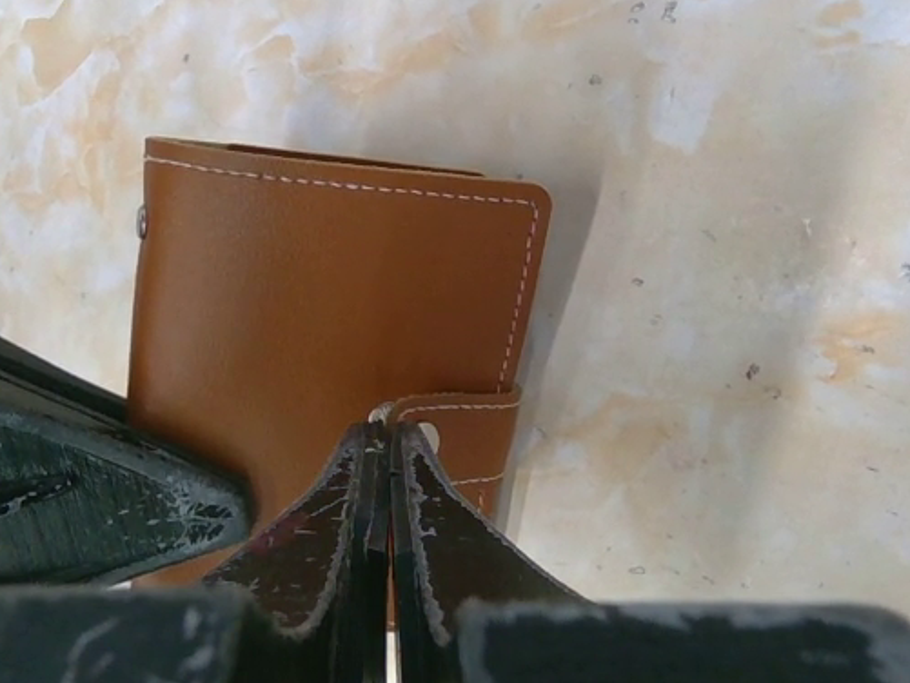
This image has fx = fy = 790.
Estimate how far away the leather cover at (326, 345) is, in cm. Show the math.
Real size: about 7.8 cm
Opposite edges: (133, 323), (516, 367)
Size in the image = sqrt((516 - 133)^2 + (367 - 323)^2) = 386 px
Distance from the camera = focal length * real size / size in the image = 790 * 7.8 / 386 = 16.0 cm
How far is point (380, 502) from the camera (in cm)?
10.5
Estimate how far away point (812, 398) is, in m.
0.146
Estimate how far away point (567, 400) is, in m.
0.173
